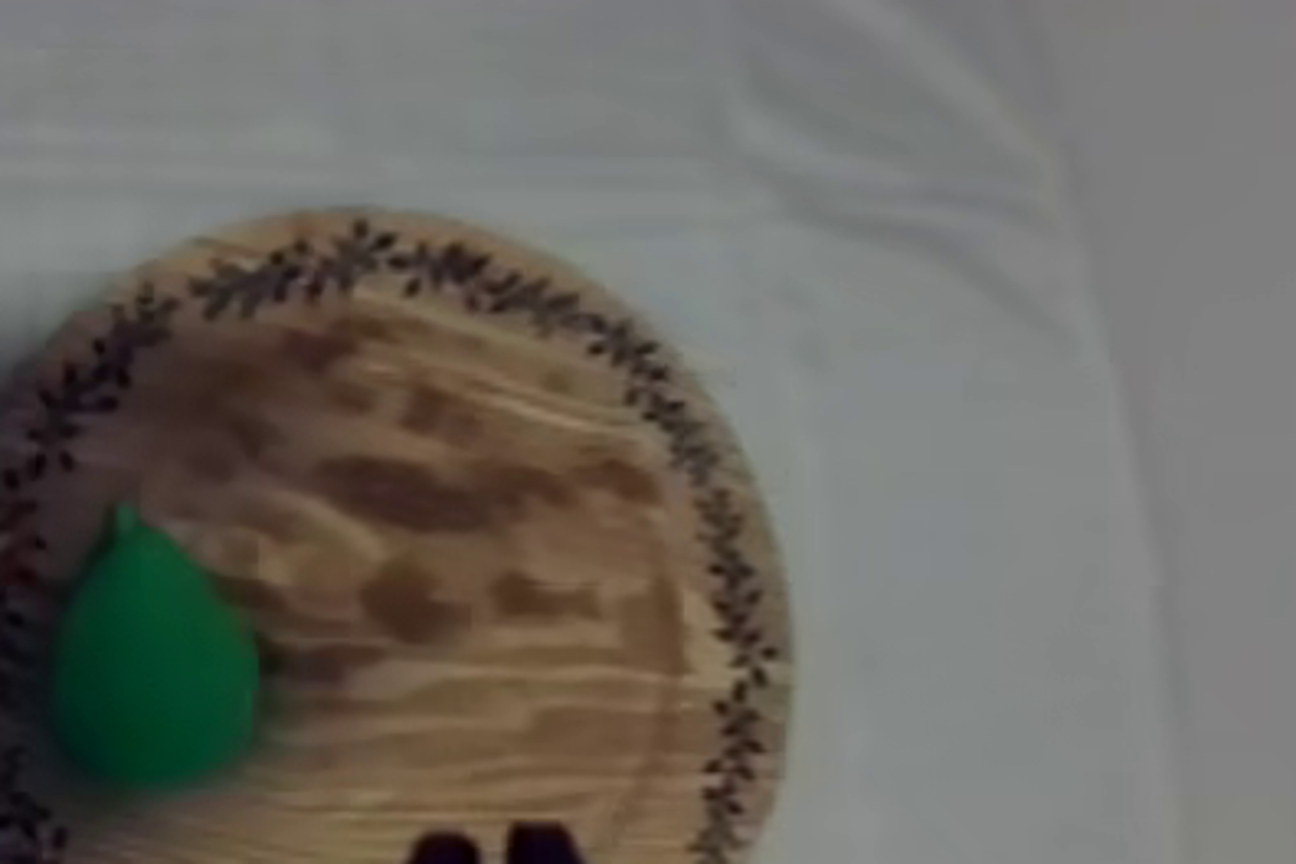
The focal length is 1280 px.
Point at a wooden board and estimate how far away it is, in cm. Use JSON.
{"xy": [364, 400], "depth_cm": 43.0}
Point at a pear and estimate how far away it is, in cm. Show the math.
Location: (152, 659)
Endpoints: (105, 779), (206, 577)
Size in pixels = sqrt((206 - 105)**2 + (779 - 577)**2) = 226 px
Real size ~ 6.5 cm
Depth = focal length * real size / size in pixels = 1280 * 6.5 / 226 = 36.8 cm
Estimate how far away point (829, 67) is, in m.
0.528
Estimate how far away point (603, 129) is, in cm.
47.8
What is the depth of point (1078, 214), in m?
0.584
